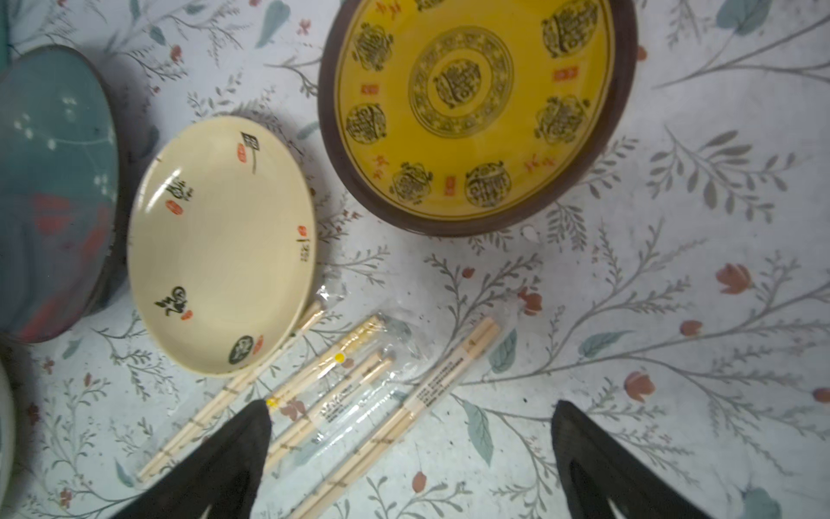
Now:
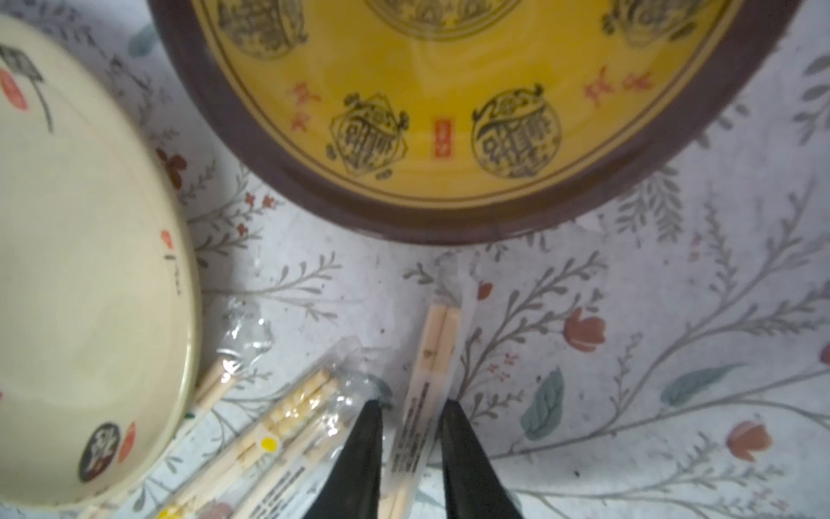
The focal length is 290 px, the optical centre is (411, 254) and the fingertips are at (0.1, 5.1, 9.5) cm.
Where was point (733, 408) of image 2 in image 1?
[627, 362]
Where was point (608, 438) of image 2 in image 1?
[545, 376]
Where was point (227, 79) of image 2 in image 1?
[346, 153]
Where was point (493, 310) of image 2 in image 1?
[474, 285]
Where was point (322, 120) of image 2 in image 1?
[389, 174]
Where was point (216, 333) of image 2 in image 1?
[315, 287]
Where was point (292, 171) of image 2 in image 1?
[372, 198]
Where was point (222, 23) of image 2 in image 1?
[347, 127]
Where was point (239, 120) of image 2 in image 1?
[349, 172]
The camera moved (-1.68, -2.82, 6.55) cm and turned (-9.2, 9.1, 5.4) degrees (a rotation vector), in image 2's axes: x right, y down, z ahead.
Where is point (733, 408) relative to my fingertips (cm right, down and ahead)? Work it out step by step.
Same point in image 1: (627, 362)
Lens distortion: small
Without the rotation = (627, 362) rotated by (9.2, -9.1, -5.4) degrees = (562, 288)
Parallax in x = 562 − 733 = -171 px
Pixels from centre = 562 − 411 = 151 px
Depth = (focal length × move right − pixels from centre × move ahead) ÷ parallax = (290 × (-1.68) − 151 × 6.55) ÷ (-171) = (-487.2 − 989.05) ÷ (-171) = -1476.25 ÷ (-171) = 8.6 cm
Right of the camera ≈ 9.5 cm
Down from the camera ≈ 4.3 cm
From the fingertips = (right, down, depth) − fingertips = (9.5, 4.3, 8.6) − (0.1, 5.1, 9.5) = (9.4, -0.8, -0.9) cm
Would closing now pinch that exact spot? no
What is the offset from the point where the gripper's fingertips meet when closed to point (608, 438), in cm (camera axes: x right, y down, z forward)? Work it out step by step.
Same point in image 1: (545, 376)
Lens distortion: small
Without the rotation = (545, 376) rotated by (9.2, -9.1, -5.4) degrees = (495, 309)
Parallax in y = 309 − 438 = -129 px
Pixels from centre = 309 − 254 = 55 px
Depth = (focal length × move down − pixels from centre × move ahead) ÷ parallax = (290 × (-2.82) − 55 × 6.55) ÷ (-129) = (-817.8 − 360.25) ÷ (-129) = -1178.05 ÷ (-129) = 9.1 cm
Right of the camera ≈ 6.2 cm
Down from the camera ≈ 5.4 cm
From the fingertips = (right, down, depth) − fingertips = (6.2, 5.4, 9.1) − (0.1, 5.1, 9.5) = (6.1, 0.3, -0.4) cm
Would closing now pinch that exact spot? no
